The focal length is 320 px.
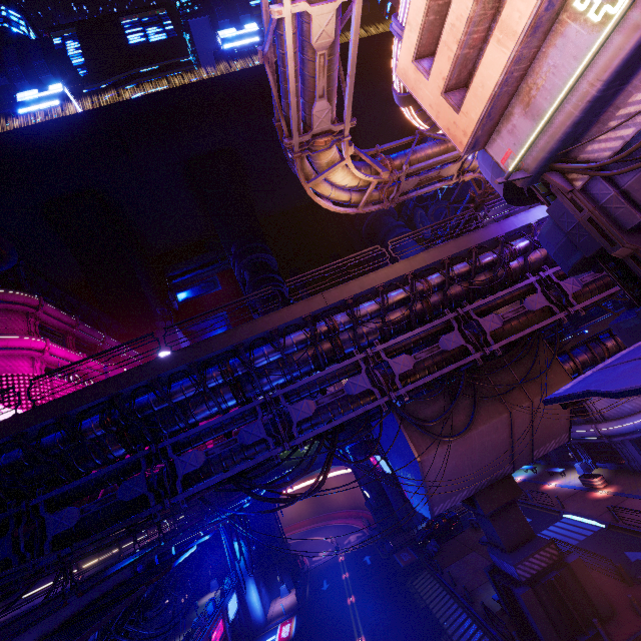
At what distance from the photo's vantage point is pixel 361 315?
14.2m

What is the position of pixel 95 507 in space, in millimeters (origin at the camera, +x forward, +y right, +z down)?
(12539, -8797, 7308)

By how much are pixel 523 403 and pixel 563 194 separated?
13733mm

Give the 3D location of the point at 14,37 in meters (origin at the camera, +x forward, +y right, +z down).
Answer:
(76.00, -72.56, -67.09)

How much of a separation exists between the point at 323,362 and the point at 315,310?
275 cm

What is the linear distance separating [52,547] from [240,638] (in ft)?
101

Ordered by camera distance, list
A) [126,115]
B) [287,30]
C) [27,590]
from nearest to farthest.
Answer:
1. [287,30]
2. [27,590]
3. [126,115]

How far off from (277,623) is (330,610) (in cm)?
676

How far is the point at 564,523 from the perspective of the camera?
87.1 feet

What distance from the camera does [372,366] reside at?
15.1 m

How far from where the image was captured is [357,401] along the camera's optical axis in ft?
47.8

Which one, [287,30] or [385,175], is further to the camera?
[385,175]

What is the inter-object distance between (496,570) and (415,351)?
4124 cm

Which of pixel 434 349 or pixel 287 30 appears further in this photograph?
pixel 434 349

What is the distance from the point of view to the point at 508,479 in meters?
19.2

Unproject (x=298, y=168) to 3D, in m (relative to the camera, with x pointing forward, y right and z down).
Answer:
(13.30, -0.89, -6.30)

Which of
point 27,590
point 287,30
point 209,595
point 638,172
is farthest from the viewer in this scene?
point 209,595

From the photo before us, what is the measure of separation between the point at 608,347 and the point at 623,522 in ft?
42.5

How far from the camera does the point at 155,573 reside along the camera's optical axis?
860 centimetres

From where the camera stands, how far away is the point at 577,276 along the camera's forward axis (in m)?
38.4

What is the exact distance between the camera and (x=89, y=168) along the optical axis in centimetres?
5334

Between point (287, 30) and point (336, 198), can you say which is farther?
point (336, 198)

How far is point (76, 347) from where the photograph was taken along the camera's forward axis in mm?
35812
